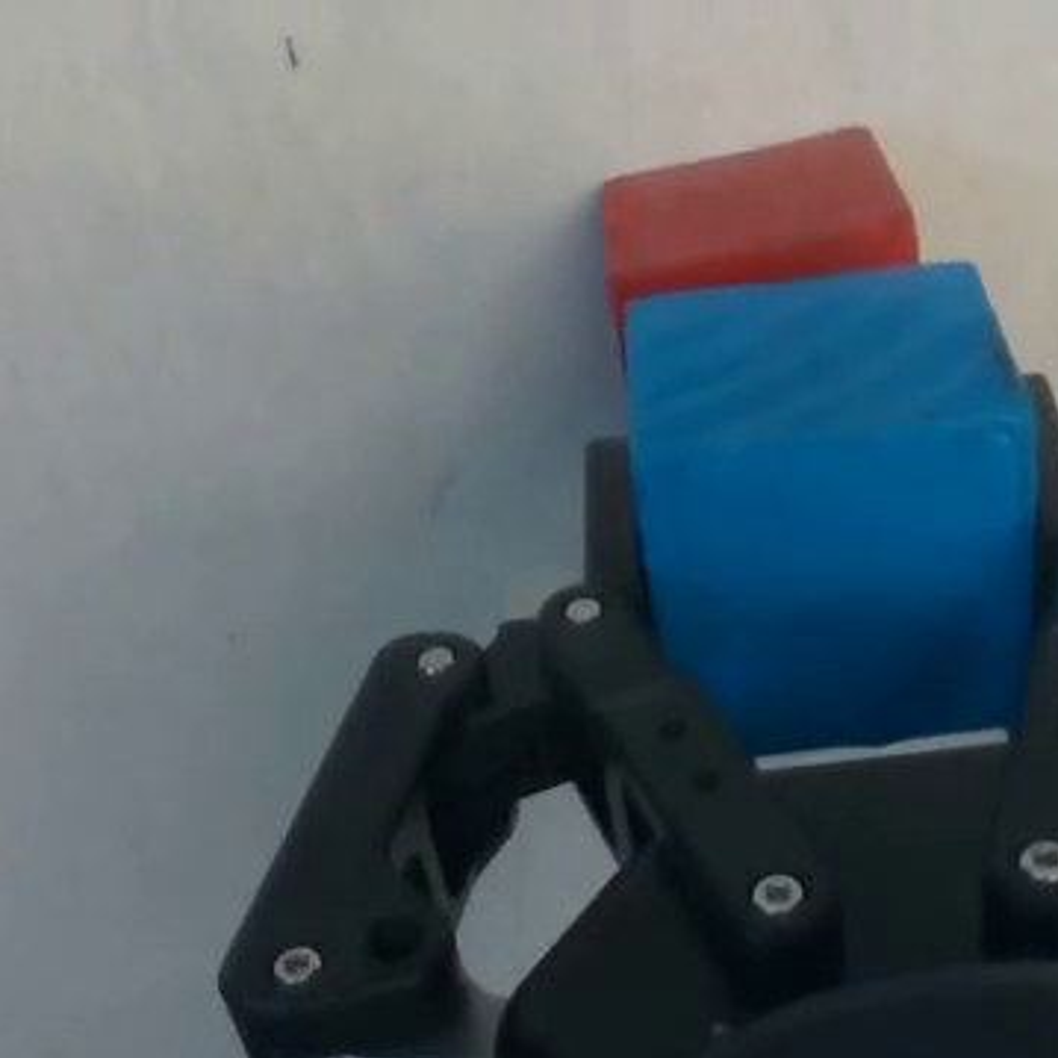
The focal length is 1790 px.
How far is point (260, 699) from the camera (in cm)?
37.8
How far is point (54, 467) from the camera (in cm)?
34.7
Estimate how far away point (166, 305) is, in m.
0.330
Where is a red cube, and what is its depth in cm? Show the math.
Location: (755, 210)
Edge pixels: (604, 265), (896, 184)
Size in the image = √((896 − 604)² + (265 − 184)²) = 303 px
Physical size ≈ 4.8 cm
Depth = focal length × physical size / size in the image = 1790 × 4.8 / 303 = 28.4 cm
